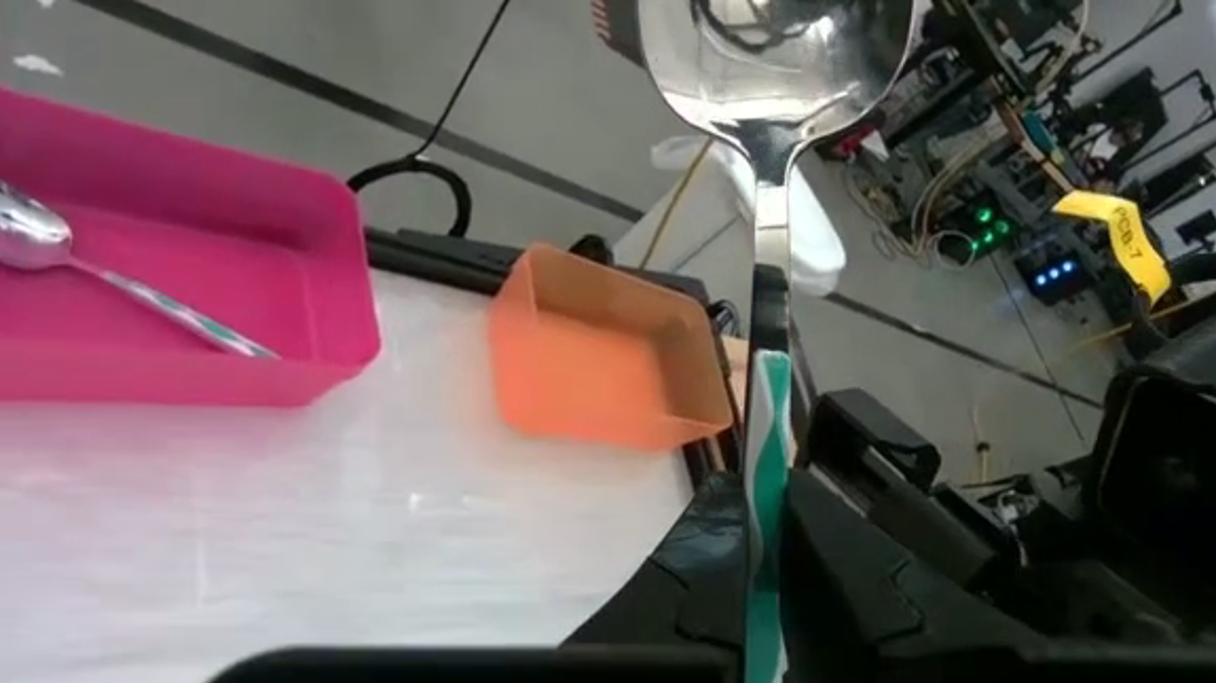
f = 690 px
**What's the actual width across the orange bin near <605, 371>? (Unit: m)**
Roughly 0.195 m.

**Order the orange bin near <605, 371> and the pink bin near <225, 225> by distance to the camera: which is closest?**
The pink bin is nearer the lens.

